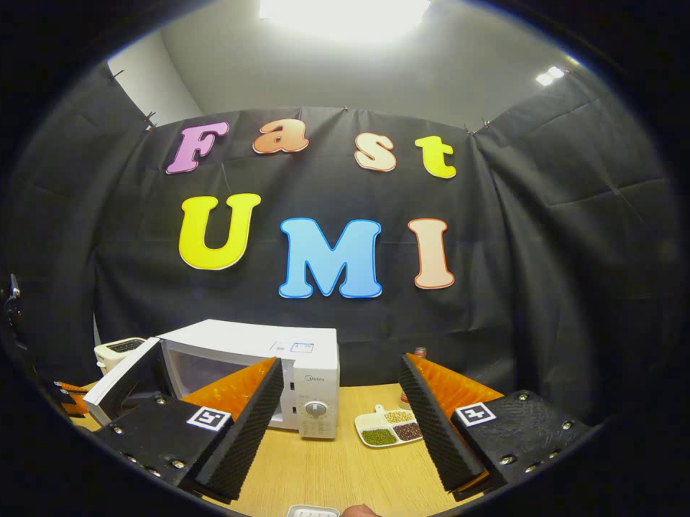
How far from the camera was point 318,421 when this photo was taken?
0.336m

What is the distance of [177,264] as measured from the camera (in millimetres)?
663

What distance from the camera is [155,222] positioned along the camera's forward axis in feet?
2.175

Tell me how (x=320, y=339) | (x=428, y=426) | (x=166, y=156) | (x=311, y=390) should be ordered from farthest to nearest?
(x=166, y=156) → (x=320, y=339) → (x=311, y=390) → (x=428, y=426)

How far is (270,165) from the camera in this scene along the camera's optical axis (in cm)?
77.6

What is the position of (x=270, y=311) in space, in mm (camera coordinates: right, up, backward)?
(-238, -195, -696)

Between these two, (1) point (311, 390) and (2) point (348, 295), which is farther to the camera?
(2) point (348, 295)

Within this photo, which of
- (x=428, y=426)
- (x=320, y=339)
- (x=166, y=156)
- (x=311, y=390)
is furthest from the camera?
(x=166, y=156)

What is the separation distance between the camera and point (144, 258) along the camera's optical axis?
0.636 meters

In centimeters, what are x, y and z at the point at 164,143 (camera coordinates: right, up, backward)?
(-82.4, 61.3, -69.4)

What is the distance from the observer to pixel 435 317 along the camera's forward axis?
754mm

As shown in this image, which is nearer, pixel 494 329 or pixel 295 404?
pixel 295 404

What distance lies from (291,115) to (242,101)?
154.5 centimetres

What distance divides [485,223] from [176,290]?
1.216 m

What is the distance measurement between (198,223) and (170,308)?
14.28 inches

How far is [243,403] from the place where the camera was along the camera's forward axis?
0.080 meters

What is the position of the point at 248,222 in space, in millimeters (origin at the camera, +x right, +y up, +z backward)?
(-327, 141, -726)

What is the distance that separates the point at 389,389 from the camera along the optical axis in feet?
1.950

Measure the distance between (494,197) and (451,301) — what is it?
0.545 m

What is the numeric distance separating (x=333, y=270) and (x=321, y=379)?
1.458ft

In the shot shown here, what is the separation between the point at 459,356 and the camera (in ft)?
2.384

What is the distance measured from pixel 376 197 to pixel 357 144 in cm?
28.3

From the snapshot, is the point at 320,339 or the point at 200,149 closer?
the point at 320,339
